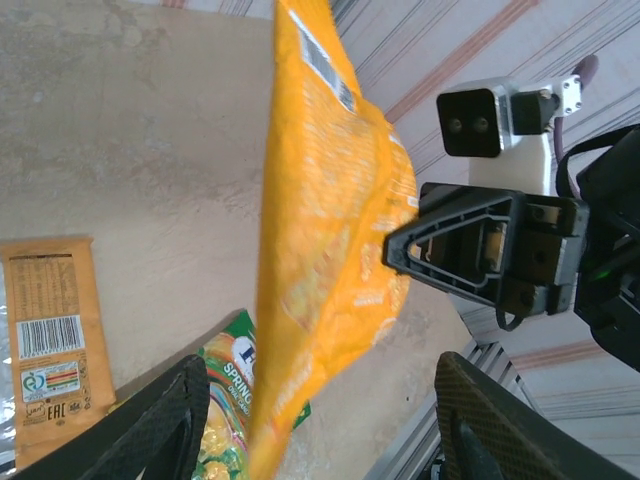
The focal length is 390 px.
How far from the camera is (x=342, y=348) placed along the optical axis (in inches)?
6.94

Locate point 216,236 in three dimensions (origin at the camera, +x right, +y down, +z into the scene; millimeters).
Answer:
(-120, -1, 473)

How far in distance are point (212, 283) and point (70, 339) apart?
0.154 meters

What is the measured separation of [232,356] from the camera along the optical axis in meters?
0.395

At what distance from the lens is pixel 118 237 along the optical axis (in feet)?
1.319

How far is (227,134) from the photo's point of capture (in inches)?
21.78

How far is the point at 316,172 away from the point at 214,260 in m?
0.366

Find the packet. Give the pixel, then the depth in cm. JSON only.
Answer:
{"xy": [331, 230], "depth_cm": 12.6}

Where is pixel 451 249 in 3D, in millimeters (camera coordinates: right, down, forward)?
(80, 7, 230)

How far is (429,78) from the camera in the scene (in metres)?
0.682

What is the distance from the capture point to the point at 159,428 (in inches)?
2.85

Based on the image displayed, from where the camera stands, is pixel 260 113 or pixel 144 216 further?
pixel 260 113

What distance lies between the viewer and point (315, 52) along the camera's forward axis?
5.05 inches

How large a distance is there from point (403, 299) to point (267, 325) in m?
0.110

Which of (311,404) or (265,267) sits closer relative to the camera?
(265,267)

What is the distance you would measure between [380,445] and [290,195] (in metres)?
0.474

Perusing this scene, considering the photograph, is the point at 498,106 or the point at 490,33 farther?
the point at 490,33

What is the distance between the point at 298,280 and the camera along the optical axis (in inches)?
4.65
